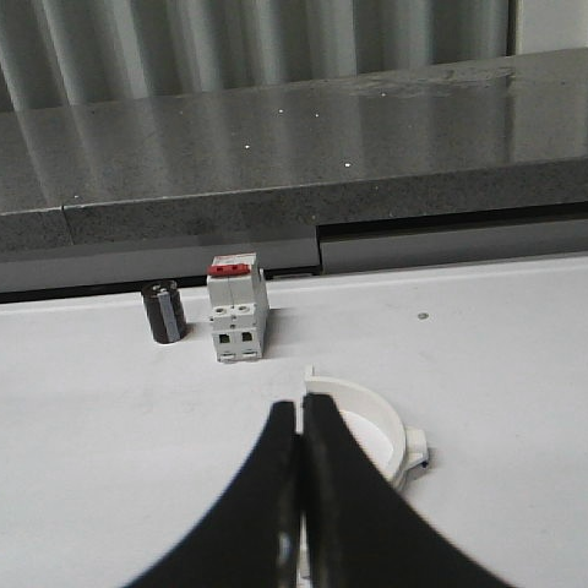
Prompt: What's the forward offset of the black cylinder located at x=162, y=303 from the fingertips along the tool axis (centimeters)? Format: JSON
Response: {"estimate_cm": 36}

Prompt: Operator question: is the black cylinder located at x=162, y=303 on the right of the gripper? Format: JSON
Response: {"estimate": false}

